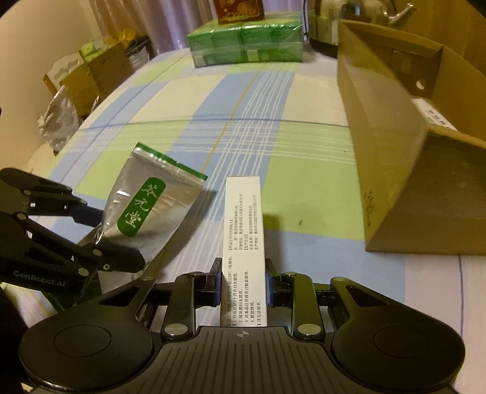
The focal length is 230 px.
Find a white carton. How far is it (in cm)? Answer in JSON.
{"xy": [243, 290], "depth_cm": 11.6}
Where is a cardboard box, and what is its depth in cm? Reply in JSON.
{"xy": [422, 173], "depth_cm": 9.5}
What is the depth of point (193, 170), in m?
0.22
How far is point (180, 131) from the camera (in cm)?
32.7
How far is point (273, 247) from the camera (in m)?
0.20
